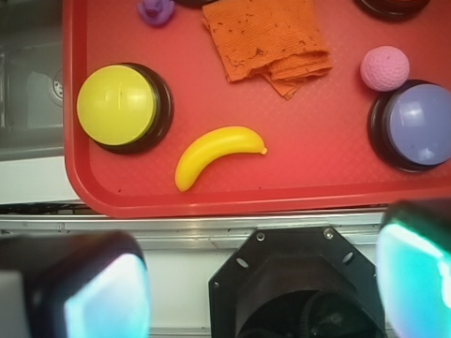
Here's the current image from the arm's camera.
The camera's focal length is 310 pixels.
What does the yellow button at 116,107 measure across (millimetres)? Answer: 69
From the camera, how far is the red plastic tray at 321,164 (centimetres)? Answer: 30
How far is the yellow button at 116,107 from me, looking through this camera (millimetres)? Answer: 263
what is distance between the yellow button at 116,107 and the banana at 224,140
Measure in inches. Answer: 4
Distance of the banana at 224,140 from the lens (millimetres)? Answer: 282
